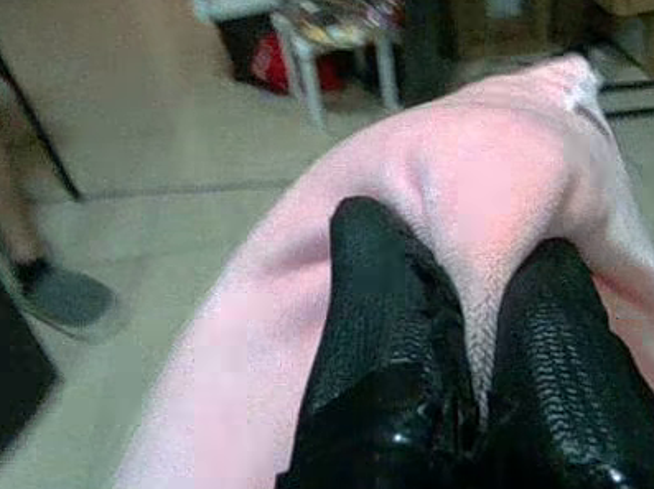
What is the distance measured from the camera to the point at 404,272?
69 mm

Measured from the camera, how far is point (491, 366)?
6.6 cm

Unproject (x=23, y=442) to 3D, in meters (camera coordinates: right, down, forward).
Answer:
(-0.480, 0.313, 1.174)

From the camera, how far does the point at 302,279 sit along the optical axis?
0.385 feet

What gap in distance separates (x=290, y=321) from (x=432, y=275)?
5.1 centimetres

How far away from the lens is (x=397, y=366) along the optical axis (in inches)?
2.41

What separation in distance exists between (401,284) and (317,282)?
0.155ft

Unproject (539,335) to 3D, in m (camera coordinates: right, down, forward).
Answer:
(0.020, 0.009, 0.063)

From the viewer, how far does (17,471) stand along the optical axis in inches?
44.63

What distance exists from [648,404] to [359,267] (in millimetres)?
31

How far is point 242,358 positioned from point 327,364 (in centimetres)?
5.9

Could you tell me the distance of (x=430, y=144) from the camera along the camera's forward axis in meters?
0.087

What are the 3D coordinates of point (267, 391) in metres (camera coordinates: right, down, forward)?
(-0.010, 0.025, 0.118)

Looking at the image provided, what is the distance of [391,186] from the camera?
0.087 m

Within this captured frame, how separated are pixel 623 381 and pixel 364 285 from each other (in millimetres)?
26

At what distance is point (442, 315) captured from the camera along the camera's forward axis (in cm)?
6.5

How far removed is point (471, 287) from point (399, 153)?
1.09 inches

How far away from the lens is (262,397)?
119 millimetres
